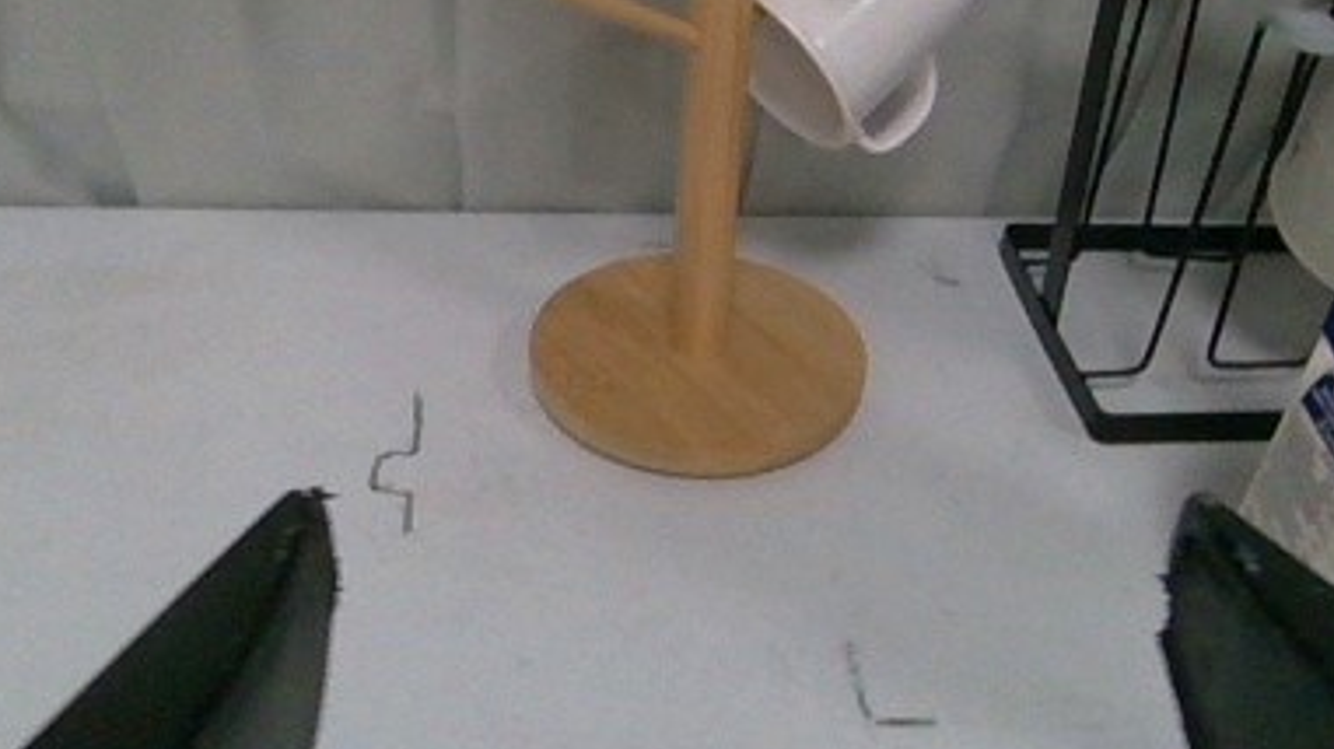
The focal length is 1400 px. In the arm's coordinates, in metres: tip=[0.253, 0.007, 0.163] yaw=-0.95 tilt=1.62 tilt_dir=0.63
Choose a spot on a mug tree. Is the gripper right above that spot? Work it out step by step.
Mug tree: pixel (702, 194)
Where the gripper would land: below the picture
Offset right in the picture ≈ 0.034 m
Offset up in the picture ≈ 0.350 m
Picture right, in the arm's axes = (cos(yaw), sin(yaw)) = (cos(-0.95), sin(-0.95)) = (0.582, -0.813)
Picture up, in the arm's axes = (-sin(yaw), cos(yaw)) = (0.813, 0.582)
Move = offset right × picture right + offset up × picture up = 0.034 × (0.582, -0.813) + 0.350 × (0.813, 0.582) = (0.304, 0.176) m
Goal = tip + move = (0.253, 0.007) + (0.304, 0.176) = (0.557, 0.183) m
Length of the move = √(0.304² + 0.176²) = 0.351 m
Lined up (within 0.02 m)? 0.351 ≥ 0.02, so no
